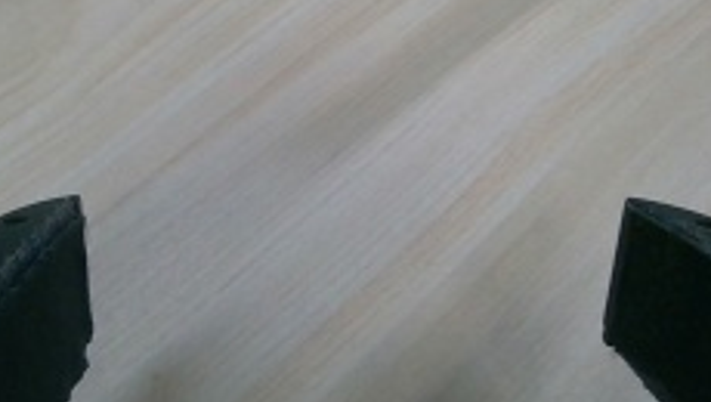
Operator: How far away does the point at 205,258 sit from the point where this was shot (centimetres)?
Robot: Depth: 13.2 cm.
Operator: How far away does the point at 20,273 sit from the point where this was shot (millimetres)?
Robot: Its depth is about 72 mm.
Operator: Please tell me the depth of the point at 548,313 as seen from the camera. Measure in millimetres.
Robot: About 136 mm from the camera.
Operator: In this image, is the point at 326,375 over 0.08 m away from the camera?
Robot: Yes
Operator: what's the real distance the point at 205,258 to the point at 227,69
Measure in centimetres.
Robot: roughly 4.6 cm
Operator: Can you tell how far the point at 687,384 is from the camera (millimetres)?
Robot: Maybe 84 mm.
